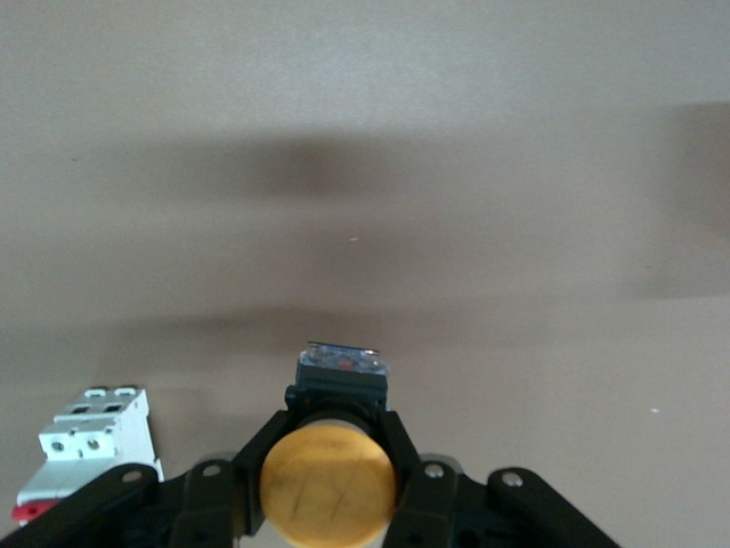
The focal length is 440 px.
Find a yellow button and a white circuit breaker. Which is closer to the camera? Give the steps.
Yellow button: at (327, 478), depth ≈ 12.1 cm
White circuit breaker: at (99, 433), depth ≈ 21.8 cm
Depths: 12.1 < 21.8
Closer to the camera: yellow button
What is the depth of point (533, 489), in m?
0.106
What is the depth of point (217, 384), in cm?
26.2
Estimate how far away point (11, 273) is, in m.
0.232
